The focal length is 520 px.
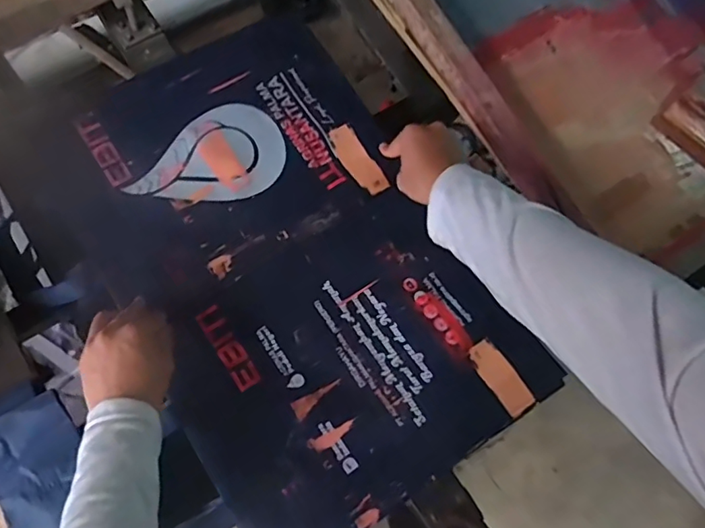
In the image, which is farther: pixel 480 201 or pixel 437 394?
pixel 437 394

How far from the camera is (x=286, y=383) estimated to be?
572 mm

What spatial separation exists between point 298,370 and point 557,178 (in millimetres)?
412

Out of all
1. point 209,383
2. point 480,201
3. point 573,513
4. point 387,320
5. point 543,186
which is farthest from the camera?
point 573,513

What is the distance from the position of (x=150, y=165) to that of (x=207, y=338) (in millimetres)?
227

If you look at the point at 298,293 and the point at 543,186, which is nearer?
the point at 298,293

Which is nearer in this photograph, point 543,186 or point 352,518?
point 352,518

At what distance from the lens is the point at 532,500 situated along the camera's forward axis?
4.859 ft

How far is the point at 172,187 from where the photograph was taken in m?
0.61

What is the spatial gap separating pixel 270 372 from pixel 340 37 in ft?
4.87

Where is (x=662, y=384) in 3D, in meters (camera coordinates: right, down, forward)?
(0.194, 0.078, 0.353)

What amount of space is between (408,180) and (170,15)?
1.52m

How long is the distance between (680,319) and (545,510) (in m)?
1.34

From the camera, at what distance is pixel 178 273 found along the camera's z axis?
0.58 meters

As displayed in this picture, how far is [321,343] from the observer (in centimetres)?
59.3

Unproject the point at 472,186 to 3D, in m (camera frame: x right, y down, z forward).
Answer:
(0.112, -0.073, 0.519)

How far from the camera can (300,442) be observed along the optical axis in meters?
0.55

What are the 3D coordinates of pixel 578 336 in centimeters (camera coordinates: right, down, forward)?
(16.7, 5.6, 41.1)

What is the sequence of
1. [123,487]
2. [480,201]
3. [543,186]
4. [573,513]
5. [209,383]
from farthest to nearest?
[573,513], [543,186], [209,383], [480,201], [123,487]

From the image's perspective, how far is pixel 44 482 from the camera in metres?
0.49

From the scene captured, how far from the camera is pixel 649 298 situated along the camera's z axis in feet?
1.26

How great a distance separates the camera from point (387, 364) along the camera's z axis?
23.71 inches

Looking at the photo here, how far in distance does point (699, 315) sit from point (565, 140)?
396 mm
